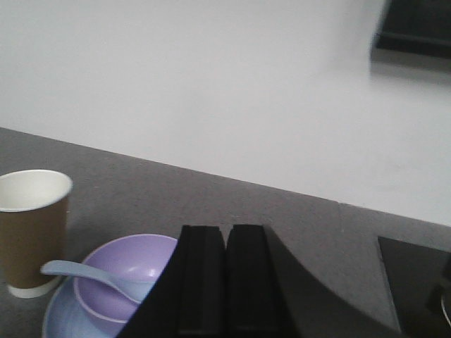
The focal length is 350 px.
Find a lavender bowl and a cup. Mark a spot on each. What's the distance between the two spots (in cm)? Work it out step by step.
Lavender bowl: at (138, 257), depth ≈ 43.8 cm
Cup: at (33, 195), depth ≈ 42.7 cm
Offset in the image plane ≈ 14.8 cm
Depth offset = 43.8 - 42.7 = 1.1 cm
Total distance = sqrt(offset in the image plane^2 + depth offset^2) = sqrt(14.8^2 + 1.1^2) = 14.8 cm
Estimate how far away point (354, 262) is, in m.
0.533
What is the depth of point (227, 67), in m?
0.663
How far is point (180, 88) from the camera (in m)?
0.702
